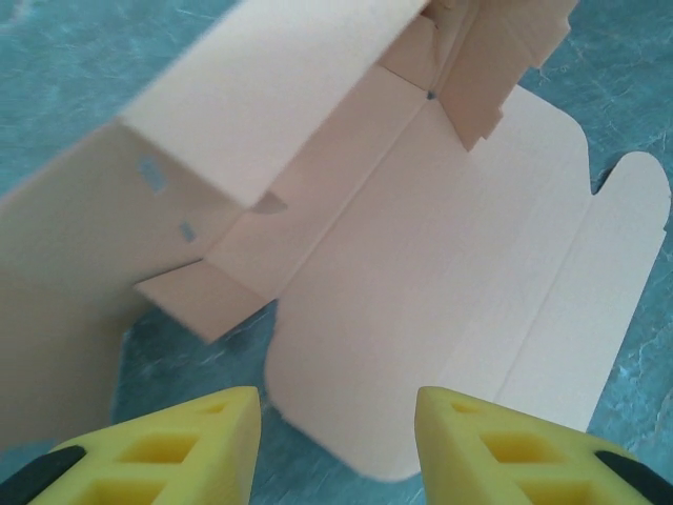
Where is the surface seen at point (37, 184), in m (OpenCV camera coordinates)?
(-0.065, -0.015, 0.091)

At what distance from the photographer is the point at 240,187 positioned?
0.096 meters

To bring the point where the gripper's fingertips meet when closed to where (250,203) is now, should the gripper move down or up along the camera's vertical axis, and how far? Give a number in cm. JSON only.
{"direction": "up", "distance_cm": 4.6}

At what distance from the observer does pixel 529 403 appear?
0.580 feet

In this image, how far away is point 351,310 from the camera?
18.6cm

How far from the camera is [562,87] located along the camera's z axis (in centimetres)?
24.0

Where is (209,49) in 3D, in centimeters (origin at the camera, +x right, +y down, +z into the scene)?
(-3.1, -5.1, 10.4)

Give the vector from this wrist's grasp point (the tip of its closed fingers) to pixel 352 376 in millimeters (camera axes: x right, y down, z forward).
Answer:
(8, 18, 83)

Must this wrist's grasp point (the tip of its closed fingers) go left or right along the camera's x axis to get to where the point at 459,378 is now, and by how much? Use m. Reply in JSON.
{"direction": "right", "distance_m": 0.054}

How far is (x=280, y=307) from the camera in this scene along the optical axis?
185 millimetres

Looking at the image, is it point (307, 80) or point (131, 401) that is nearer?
point (307, 80)

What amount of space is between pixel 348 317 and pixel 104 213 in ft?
0.353

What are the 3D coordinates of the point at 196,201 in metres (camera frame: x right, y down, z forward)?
(-0.050, -0.019, 0.151)

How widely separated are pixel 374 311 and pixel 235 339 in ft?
0.206

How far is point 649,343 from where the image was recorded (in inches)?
7.49

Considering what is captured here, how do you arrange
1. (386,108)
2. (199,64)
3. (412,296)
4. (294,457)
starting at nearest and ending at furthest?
1. (199,64)
2. (294,457)
3. (412,296)
4. (386,108)

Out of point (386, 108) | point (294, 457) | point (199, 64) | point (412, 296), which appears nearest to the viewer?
point (199, 64)

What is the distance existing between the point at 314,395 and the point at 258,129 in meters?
0.116

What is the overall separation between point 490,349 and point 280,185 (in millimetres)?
125

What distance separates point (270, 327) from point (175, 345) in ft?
0.136

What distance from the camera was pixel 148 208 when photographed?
13.0cm

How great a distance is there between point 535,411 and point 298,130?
15.5 centimetres

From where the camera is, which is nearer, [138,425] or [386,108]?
[138,425]

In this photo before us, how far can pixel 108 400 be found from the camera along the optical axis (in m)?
0.166

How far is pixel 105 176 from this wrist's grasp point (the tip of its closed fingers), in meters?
0.081

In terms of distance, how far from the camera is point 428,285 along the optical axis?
192 mm

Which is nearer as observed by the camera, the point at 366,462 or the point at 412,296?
the point at 366,462
